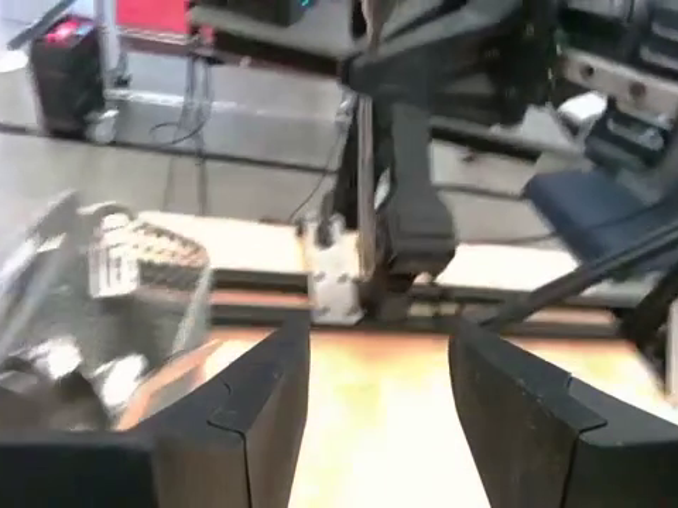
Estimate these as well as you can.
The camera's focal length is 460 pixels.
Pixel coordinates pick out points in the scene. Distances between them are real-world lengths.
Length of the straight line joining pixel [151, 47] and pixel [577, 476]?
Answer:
231.2 centimeters.
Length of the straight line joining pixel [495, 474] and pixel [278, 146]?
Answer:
239.3 centimeters.
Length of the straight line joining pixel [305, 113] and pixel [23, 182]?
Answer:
134.2 centimeters.
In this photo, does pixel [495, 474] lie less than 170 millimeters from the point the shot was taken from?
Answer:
Yes.
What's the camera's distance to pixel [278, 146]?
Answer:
237.8 centimeters.
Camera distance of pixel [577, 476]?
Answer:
6.0 centimeters.
